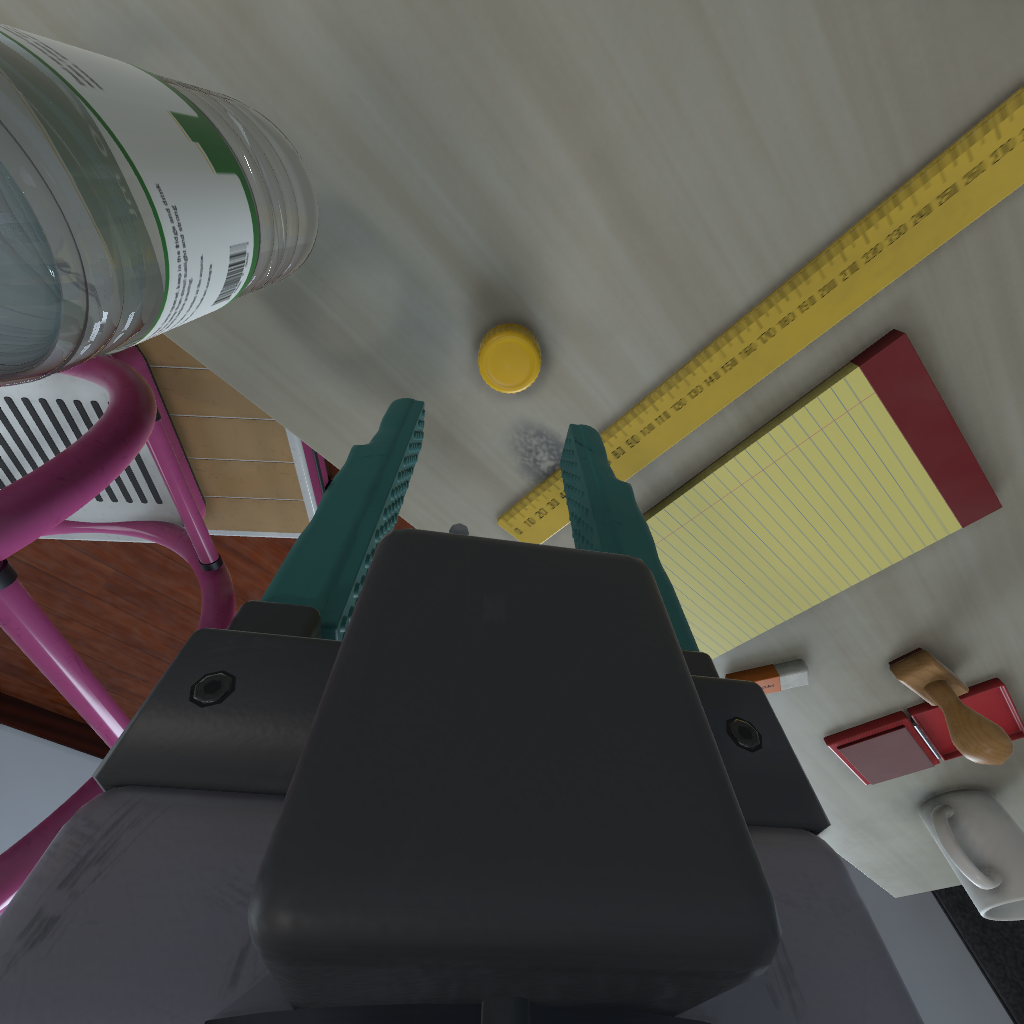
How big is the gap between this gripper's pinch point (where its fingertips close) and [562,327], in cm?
9.0

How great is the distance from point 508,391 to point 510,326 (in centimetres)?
3.0

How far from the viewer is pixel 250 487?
955 millimetres

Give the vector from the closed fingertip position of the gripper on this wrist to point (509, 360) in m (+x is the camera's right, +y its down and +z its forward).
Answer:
(0.005, -0.044, 0.055)

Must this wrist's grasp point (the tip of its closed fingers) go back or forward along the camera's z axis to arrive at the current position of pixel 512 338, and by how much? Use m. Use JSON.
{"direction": "forward", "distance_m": 0.048}

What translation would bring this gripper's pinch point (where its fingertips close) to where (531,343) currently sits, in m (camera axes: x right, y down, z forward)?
(0.015, -0.051, 0.050)

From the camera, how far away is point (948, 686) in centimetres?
35.8

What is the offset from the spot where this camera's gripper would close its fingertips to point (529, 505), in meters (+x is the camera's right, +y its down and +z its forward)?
(0.017, 0.024, 0.116)

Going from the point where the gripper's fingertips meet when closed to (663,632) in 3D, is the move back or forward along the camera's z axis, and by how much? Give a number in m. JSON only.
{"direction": "back", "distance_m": 0.122}

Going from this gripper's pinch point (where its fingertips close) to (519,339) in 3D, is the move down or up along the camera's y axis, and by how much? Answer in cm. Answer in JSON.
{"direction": "up", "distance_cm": 5.2}

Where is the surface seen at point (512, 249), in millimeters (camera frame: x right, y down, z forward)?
(0, -117, 205)

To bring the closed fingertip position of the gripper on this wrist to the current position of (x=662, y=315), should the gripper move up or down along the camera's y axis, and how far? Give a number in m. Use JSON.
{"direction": "up", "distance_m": 0.066}

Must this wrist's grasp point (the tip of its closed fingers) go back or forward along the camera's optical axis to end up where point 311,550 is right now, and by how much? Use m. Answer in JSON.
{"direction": "back", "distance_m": 0.076}

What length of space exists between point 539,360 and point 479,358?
0.029 meters

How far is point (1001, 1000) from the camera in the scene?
101.1cm

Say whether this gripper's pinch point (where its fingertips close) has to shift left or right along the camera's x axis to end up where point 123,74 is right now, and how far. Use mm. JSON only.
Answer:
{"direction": "left", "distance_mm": 87}

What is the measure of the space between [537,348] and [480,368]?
2.9 centimetres

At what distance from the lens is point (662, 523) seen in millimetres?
284

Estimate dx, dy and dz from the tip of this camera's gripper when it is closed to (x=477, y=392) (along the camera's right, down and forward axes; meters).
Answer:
(-0.012, -0.035, 0.077)

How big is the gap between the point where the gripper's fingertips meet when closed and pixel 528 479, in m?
0.110
